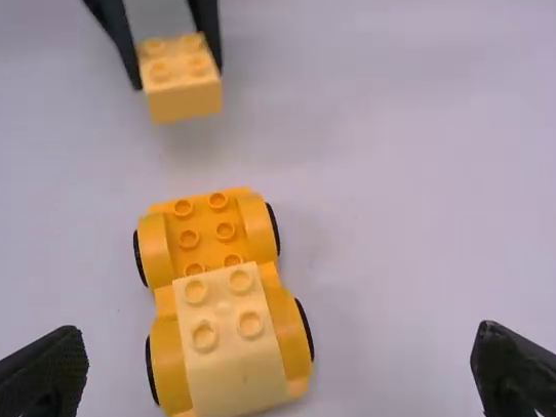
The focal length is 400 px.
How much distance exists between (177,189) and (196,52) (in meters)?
0.072

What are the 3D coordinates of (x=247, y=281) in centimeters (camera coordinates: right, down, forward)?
(-1.1, 2.7, 14.8)

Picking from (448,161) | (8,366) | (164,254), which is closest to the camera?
(8,366)

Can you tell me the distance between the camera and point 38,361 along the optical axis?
0.078 meters

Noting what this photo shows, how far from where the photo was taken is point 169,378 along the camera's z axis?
137mm

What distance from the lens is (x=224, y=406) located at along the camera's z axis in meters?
0.137

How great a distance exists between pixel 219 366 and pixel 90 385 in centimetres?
6.5

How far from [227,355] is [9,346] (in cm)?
10.2

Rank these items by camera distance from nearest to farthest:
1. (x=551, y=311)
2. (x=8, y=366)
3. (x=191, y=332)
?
1. (x=8, y=366)
2. (x=191, y=332)
3. (x=551, y=311)

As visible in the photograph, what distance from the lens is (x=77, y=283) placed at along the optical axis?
18.4cm

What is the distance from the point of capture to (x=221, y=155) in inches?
8.97

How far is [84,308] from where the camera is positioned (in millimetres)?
178

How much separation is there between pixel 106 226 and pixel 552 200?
0.783 feet

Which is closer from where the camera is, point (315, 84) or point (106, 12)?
point (106, 12)

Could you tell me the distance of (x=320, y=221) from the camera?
0.207m

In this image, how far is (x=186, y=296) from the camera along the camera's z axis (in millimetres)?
142

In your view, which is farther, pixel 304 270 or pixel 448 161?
pixel 448 161

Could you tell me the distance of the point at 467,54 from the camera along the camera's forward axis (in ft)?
0.939

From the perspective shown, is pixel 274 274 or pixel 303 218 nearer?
pixel 274 274

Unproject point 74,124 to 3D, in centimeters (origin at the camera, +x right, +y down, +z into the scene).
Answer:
(-12.1, -5.0, 23.5)

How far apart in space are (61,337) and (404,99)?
0.774ft

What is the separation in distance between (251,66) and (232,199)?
0.407ft

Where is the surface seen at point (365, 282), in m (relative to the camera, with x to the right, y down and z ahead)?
(0.041, 0.035, 0.191)
